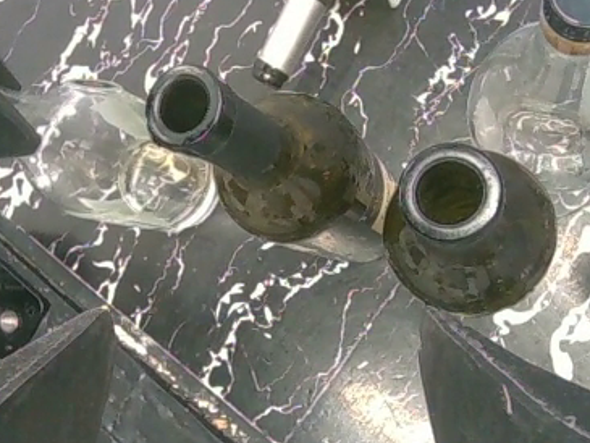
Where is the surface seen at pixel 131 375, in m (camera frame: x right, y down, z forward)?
(-0.139, 0.132, 0.531)

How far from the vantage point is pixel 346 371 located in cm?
47.5

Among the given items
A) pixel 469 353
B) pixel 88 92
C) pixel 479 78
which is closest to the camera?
pixel 469 353

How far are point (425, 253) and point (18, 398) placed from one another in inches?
7.83

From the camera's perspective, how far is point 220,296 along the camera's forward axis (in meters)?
0.51

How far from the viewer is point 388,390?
464 millimetres

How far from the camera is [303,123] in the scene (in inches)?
11.12

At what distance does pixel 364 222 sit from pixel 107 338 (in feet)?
0.71

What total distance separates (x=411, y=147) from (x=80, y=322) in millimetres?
381

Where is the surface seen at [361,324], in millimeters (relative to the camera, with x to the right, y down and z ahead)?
(49, 77, 476)

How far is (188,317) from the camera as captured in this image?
1.700 feet

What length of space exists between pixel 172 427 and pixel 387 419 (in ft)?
0.58

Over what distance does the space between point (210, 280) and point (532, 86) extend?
12.11 inches

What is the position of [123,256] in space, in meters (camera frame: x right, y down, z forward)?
(-0.148, 0.030, 0.543)

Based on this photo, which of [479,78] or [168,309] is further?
[168,309]

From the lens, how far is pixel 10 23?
0.61 meters

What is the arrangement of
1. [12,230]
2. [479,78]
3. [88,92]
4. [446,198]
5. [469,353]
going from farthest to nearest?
[12,230] → [88,92] → [479,78] → [446,198] → [469,353]

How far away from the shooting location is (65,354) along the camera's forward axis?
0.11 m

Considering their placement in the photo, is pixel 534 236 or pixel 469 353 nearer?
pixel 469 353

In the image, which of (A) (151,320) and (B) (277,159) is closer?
(B) (277,159)

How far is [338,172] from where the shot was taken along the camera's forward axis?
0.953 feet

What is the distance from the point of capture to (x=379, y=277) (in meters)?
0.48

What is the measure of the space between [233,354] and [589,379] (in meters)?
0.26
